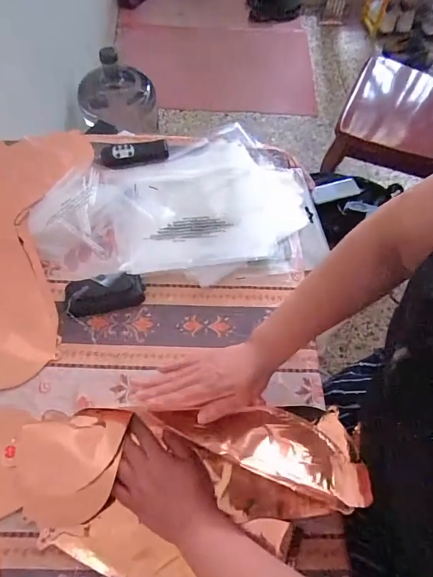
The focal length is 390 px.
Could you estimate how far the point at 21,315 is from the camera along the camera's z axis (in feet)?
1.739

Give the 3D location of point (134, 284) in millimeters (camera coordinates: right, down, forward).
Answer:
(-115, -6, 544)

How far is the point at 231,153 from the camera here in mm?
666

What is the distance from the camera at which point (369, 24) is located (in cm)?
189.3

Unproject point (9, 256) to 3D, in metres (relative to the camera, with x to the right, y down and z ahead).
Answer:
(-0.302, -0.046, 0.564)

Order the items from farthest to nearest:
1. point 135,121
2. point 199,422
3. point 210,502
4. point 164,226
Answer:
point 135,121 → point 164,226 → point 199,422 → point 210,502

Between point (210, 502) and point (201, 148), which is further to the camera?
point (201, 148)

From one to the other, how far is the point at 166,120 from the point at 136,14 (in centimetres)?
70.2

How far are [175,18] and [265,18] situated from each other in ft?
1.610

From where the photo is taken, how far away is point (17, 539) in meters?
0.419

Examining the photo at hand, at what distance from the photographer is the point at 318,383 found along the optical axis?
508 millimetres

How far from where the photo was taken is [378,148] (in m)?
1.142

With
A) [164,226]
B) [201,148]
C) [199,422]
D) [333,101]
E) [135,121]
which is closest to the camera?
[199,422]

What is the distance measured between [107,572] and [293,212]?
0.528 metres

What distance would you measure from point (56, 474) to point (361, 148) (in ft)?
3.650

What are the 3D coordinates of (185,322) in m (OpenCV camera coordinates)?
(-0.043, 0.047, 0.540)

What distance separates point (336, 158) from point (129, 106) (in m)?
0.697

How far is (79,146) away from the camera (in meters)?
0.666

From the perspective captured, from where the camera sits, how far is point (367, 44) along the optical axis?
1.893 m

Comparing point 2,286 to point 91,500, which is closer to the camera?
point 91,500

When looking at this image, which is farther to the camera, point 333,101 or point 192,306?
point 333,101

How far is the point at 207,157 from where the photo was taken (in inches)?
26.06

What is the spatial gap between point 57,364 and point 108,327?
0.080 meters
